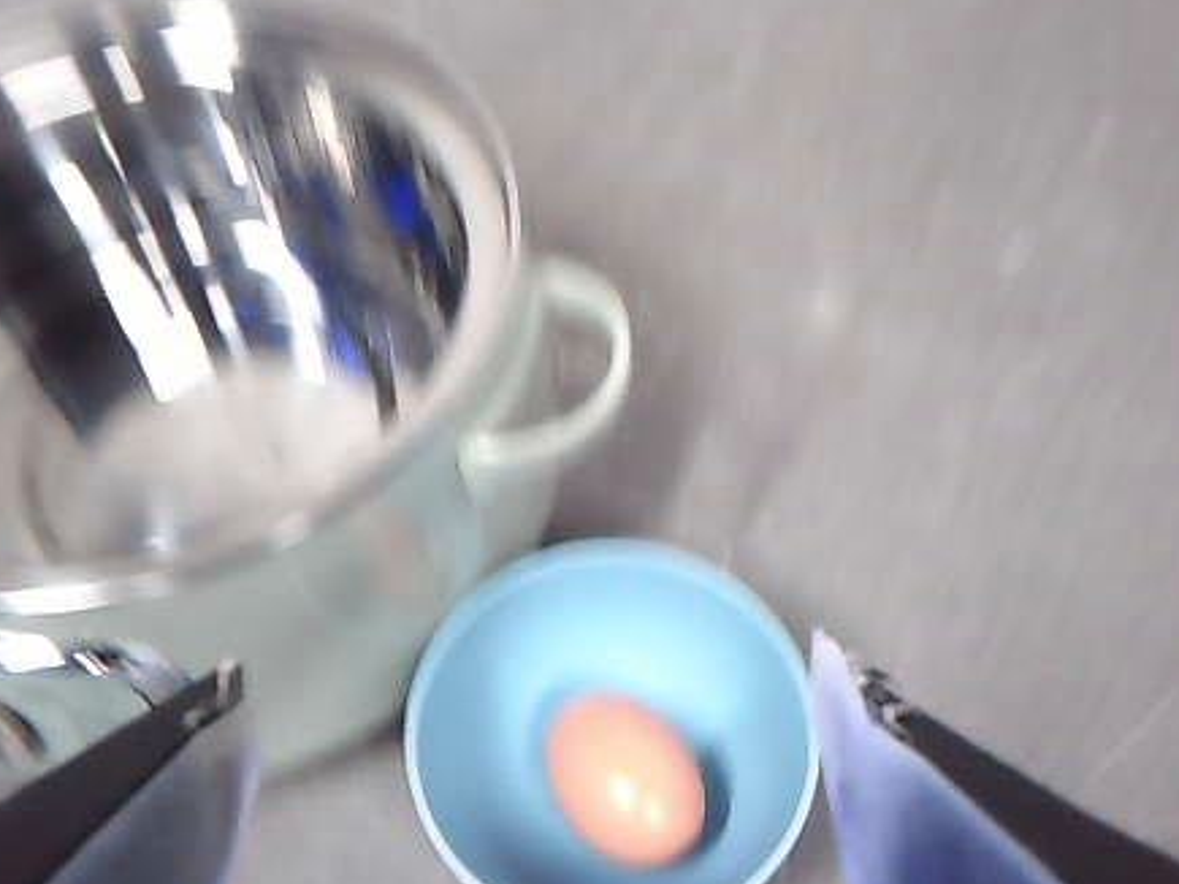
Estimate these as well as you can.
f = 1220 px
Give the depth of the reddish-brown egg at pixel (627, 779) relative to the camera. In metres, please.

About 0.363 m

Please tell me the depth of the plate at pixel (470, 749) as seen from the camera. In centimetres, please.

About 37.9 cm

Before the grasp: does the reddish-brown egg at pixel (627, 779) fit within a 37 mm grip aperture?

No

